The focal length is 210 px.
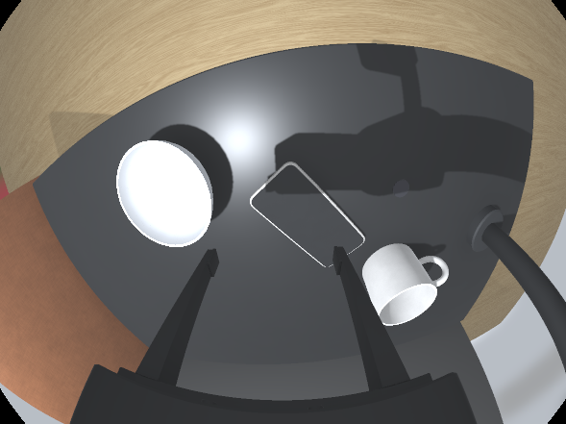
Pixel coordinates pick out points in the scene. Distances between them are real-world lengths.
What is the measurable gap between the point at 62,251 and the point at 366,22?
1.499 meters

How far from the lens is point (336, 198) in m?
0.245

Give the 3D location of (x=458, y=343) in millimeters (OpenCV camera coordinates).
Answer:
(545, 414, 397)

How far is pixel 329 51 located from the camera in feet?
0.543

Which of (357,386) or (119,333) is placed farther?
(119,333)

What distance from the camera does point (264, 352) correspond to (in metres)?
0.455

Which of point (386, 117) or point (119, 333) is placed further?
point (119, 333)

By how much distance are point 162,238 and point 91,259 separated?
12.21 inches

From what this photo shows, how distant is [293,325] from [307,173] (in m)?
0.310

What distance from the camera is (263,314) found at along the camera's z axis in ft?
1.193

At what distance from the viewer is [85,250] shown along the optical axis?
1.040ft

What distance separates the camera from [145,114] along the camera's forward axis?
0.197 m

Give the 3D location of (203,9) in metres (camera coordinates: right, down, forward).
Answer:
(-0.421, -1.048, 0.668)

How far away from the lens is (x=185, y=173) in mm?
230

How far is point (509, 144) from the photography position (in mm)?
185

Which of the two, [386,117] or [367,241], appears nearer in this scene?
[386,117]

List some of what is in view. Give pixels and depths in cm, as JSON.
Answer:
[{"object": "mug", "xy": [398, 277], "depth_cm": 22.6}, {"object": "bowl", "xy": [165, 192], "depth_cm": 24.2}, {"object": "phone", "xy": [306, 213], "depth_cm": 24.7}]

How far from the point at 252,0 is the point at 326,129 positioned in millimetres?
1084
